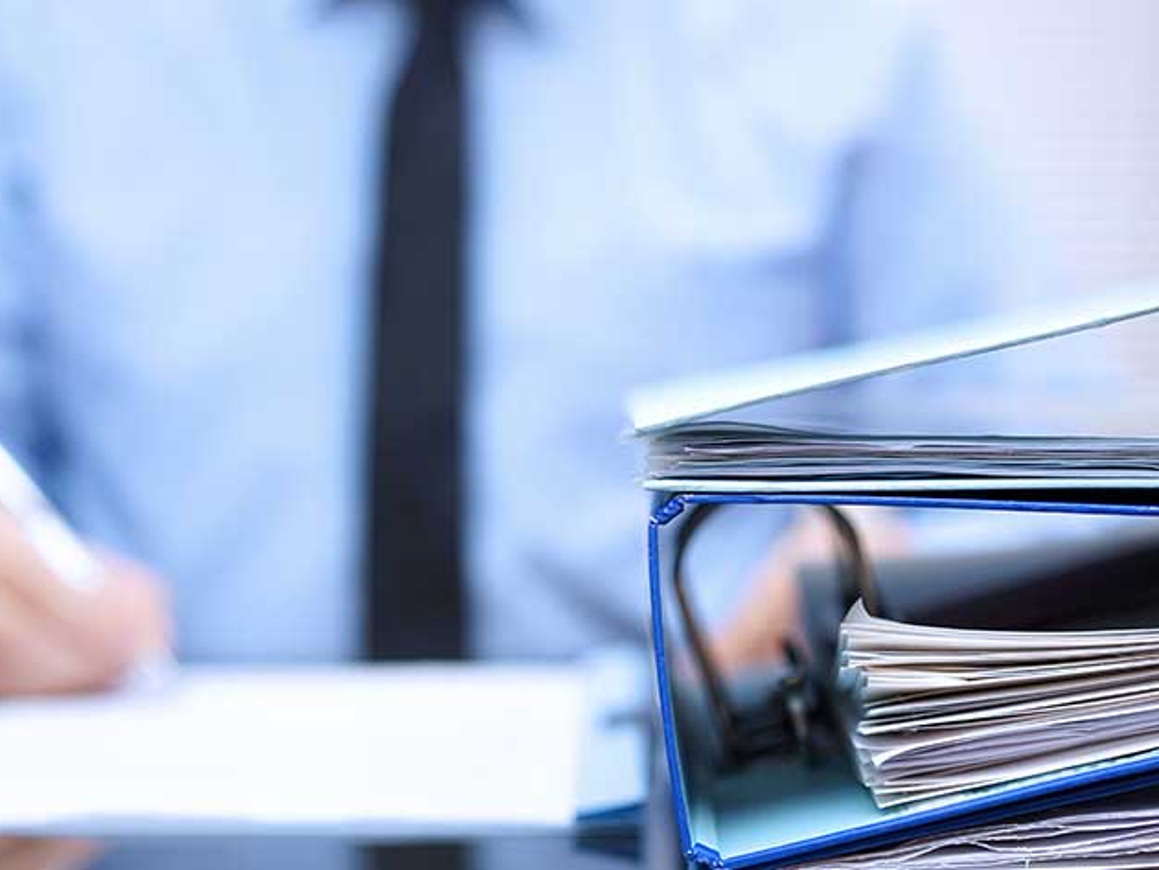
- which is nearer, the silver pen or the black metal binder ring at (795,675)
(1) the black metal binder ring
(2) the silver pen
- (1) the black metal binder ring
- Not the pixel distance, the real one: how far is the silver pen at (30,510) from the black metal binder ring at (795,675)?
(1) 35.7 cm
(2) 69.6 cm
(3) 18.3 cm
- (1) 35.7 cm
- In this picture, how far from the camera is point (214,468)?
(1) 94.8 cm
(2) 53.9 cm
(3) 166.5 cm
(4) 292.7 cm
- (1) 94.8 cm
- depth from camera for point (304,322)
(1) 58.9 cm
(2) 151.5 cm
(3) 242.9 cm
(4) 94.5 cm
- (4) 94.5 cm
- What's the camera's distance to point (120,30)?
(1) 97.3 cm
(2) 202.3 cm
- (1) 97.3 cm
